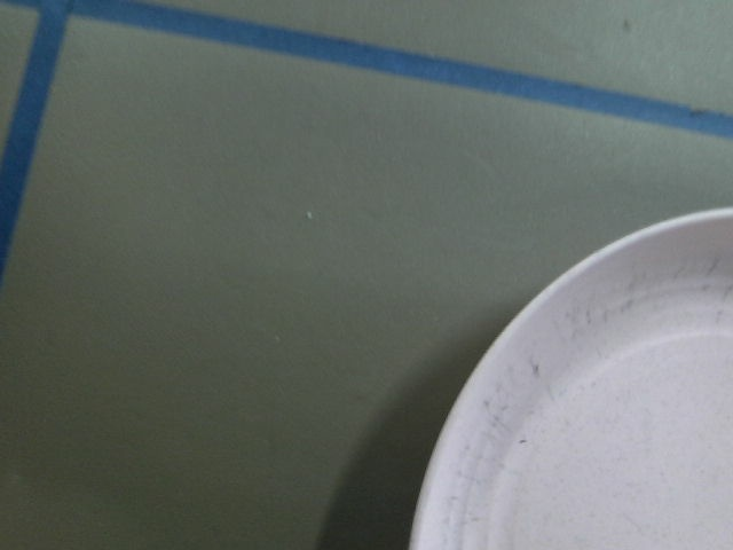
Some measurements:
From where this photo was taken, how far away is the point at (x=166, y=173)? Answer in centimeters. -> 18.2 cm
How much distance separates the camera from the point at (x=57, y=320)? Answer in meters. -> 0.173 m
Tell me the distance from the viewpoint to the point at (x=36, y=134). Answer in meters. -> 0.179 m
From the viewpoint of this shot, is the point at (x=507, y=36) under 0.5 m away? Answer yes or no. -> Yes
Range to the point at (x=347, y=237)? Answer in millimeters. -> 185 mm
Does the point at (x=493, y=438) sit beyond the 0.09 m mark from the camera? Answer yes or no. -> Yes
